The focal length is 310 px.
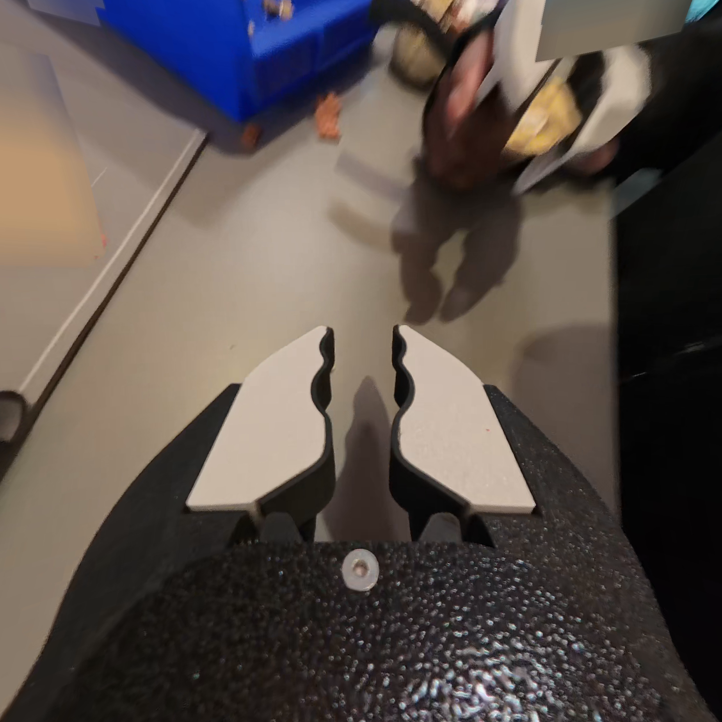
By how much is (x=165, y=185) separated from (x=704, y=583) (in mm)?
378

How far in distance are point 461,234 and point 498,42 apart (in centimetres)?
12.2

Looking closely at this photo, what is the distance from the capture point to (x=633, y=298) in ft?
0.856

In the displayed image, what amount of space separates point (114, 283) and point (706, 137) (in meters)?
0.505

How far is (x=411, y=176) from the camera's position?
0.806ft

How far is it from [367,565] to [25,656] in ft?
0.484

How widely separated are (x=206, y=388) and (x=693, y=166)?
41.1 cm

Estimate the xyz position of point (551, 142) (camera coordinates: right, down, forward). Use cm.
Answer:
(7.4, -8.5, 12.0)

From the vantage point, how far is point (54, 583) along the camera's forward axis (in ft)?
0.389

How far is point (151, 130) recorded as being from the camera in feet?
0.615

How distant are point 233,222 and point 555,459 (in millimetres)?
197

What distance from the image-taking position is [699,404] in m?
0.195

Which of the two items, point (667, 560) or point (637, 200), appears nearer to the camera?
point (667, 560)

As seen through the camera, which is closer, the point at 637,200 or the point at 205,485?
the point at 205,485

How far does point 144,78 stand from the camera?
0.659 ft

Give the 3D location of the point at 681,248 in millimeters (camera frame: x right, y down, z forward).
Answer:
(246, -87, 237)

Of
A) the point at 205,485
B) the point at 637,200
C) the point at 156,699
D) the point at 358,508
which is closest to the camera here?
the point at 156,699

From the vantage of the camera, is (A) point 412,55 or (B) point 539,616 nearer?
(B) point 539,616

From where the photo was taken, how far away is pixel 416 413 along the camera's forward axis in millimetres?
84

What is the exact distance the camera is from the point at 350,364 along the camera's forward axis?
180 mm

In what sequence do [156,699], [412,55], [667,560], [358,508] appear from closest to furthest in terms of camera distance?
[156,699], [358,508], [667,560], [412,55]

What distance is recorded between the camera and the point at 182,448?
2.91 inches

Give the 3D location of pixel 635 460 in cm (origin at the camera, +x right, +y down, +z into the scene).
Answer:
(19.2, 7.0, 21.8)
